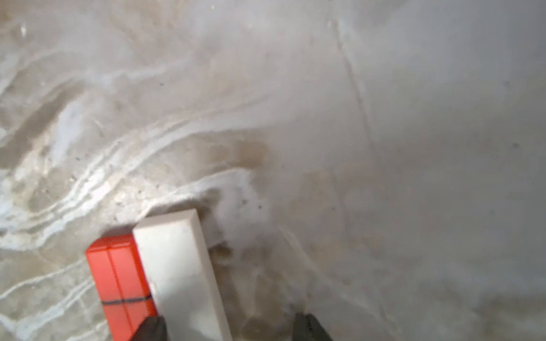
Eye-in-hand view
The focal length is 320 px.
**Where along the depth axis is the surface at (332, 245), counting from the camera?
(A) 9.3 cm
(B) 5.8 cm**
(A)

**Is it more than 3.4 cm from the camera to the surface at (365, 23)?
(A) Yes
(B) No**
(A)

**What's the distance to the surface at (287, 13) from the camera position?
(A) 7.7 cm
(B) 3.5 cm**
(A)

**dist the surface at (287, 13) to the surface at (269, 36)?**
0.6 cm

**Give the depth of the surface at (138, 272) relative to the camera.
(A) 8.9 cm
(B) 17.7 cm**
(A)

**How much distance separates the camera from the surface at (269, 36)?
(A) 7.8 cm
(B) 16.6 cm
(C) 3.7 cm**
(A)

